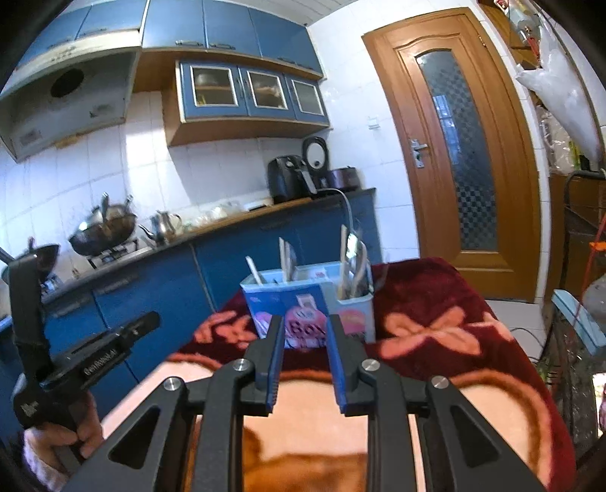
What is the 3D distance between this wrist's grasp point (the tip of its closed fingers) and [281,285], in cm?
18.3

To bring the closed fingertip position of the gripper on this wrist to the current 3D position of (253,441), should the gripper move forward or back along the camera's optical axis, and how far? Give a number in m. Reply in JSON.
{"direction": "forward", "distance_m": 0.056}

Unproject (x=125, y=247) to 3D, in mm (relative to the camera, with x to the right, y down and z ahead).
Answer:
(-727, -63, 743)

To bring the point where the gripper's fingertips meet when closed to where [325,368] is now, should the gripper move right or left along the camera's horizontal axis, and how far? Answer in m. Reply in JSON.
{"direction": "right", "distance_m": 0.027}

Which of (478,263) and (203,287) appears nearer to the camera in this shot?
(203,287)

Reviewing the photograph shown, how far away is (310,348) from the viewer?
0.33 metres

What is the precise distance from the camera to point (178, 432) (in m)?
0.05

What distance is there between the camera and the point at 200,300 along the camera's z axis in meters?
0.73

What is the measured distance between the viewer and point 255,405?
0.07 metres

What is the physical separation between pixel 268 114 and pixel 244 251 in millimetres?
846

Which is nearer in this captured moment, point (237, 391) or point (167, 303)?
point (237, 391)

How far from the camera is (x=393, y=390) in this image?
0.204 ft

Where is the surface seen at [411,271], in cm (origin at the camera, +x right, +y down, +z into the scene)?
(25.3, 2.0, 50.5)

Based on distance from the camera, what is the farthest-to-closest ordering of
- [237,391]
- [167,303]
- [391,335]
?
[167,303] → [391,335] → [237,391]

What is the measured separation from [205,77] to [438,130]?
1.31 m

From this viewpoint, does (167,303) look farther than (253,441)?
Yes

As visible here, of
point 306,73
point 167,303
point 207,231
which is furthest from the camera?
point 306,73

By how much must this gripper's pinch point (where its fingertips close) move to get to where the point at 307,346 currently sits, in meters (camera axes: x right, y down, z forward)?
(0.005, 0.091, 0.208)

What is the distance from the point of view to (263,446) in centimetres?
17.8

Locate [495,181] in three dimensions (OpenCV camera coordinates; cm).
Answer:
(108.2, -45.6, 91.1)

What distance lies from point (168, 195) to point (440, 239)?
1609 millimetres

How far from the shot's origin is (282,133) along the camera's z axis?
1.45m

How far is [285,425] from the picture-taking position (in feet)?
0.67

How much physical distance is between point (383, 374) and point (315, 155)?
1673 millimetres

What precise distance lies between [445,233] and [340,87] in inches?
49.41

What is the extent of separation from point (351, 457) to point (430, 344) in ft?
0.60

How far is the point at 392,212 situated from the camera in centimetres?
146.8
